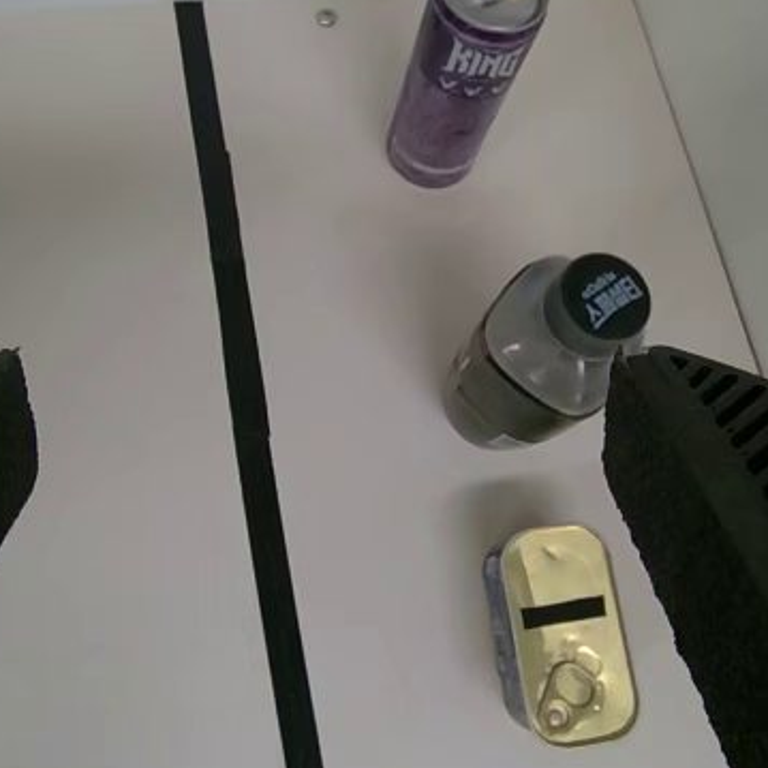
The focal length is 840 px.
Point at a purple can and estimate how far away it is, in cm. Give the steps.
Location: (465, 65)
Edge pixels: (416, 40), (509, 87)
Size in the image = √((509 − 416)² + (87 − 40)²) = 104 px
True size ≈ 5.3 cm
Depth = focal length × true size ÷ size in the image = 840 × 5.3 ÷ 104 = 42.8 cm
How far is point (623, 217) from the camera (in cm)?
54.1
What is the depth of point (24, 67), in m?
0.52
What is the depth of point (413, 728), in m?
0.42
